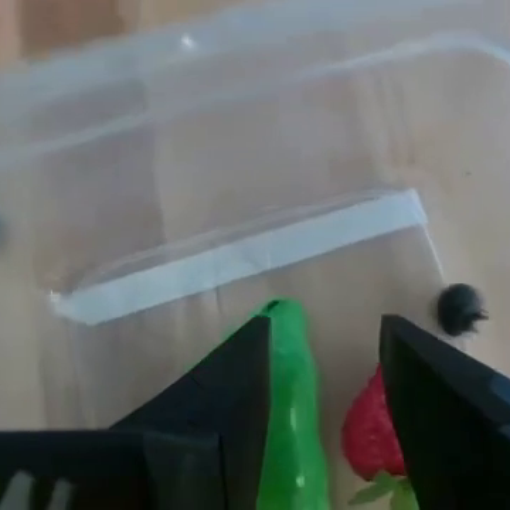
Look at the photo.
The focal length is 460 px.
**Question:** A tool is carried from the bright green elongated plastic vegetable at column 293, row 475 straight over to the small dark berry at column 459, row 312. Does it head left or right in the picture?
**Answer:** Right

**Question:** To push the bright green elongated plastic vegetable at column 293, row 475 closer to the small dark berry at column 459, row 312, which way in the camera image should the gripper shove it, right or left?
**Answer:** Right

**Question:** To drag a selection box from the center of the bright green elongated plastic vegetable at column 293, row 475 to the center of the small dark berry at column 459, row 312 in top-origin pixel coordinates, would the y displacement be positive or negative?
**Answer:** Negative

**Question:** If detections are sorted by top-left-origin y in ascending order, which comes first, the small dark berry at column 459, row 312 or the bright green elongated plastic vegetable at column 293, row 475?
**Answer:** The small dark berry

